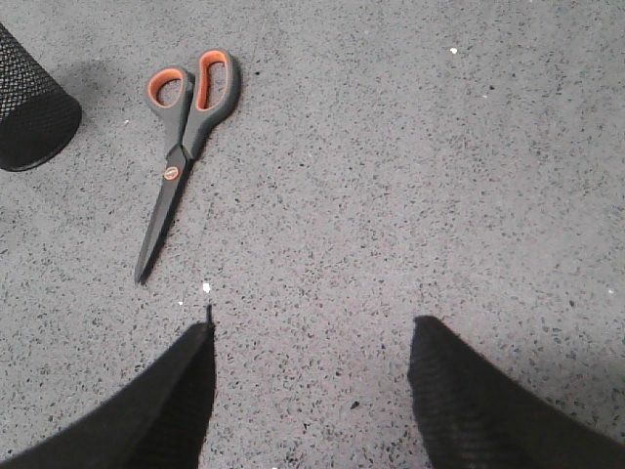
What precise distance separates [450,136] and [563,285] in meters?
0.114

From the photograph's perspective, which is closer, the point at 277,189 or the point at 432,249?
the point at 432,249

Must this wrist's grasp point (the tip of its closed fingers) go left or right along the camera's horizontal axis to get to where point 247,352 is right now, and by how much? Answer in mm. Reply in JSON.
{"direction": "left", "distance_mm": 39}

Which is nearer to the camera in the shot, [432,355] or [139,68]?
[432,355]

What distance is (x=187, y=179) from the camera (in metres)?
0.342

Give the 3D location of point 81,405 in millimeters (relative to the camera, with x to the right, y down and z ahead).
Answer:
(-134, 103, 275)

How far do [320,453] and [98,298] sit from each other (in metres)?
0.173

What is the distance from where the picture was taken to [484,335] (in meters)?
0.243

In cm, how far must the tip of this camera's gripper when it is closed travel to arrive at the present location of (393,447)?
13.7

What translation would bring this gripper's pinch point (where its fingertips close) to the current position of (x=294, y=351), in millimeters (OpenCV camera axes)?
(-13, 37, 144)

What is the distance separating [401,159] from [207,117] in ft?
0.482

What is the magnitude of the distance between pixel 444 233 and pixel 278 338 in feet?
0.367

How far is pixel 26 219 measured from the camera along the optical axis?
1.177 ft

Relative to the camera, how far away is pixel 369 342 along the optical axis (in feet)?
0.834

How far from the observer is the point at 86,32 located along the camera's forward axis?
46.7 centimetres

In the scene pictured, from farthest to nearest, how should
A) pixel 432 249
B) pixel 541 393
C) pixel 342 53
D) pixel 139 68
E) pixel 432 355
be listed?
1. pixel 139 68
2. pixel 342 53
3. pixel 432 249
4. pixel 541 393
5. pixel 432 355

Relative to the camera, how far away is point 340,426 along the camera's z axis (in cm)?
23.8

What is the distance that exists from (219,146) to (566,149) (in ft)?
0.749

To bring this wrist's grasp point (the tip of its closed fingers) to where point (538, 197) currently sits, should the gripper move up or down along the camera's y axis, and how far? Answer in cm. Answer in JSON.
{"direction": "up", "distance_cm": 4.7}

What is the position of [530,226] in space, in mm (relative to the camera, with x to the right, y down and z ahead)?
(118, 1, 265)

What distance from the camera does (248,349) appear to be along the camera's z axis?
0.880 feet

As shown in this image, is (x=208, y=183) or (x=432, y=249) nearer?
(x=432, y=249)

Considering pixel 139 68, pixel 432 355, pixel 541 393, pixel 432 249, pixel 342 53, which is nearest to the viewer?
pixel 432 355

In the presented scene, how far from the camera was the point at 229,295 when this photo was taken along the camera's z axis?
0.944 ft

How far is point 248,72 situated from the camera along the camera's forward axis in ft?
1.258

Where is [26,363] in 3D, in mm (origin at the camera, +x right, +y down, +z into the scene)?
(-178, 86, 297)

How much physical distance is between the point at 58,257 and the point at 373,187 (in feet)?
0.728
